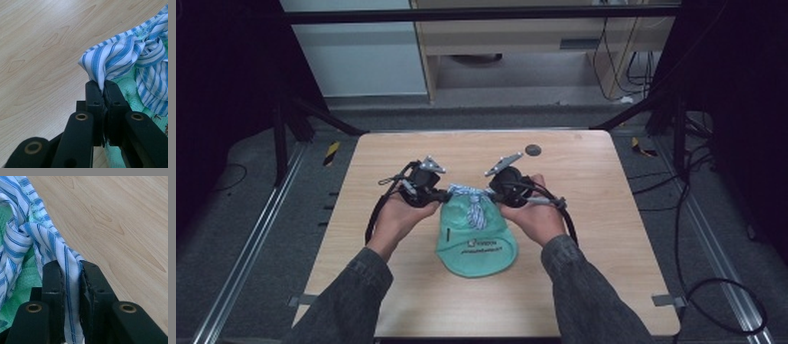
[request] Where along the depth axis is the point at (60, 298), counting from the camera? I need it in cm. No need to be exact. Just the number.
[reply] 8
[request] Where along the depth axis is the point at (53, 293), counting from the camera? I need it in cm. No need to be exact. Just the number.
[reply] 8
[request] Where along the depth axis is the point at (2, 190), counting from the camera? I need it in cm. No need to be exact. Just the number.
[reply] 9
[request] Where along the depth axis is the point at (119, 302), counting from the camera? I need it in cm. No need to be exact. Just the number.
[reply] 8
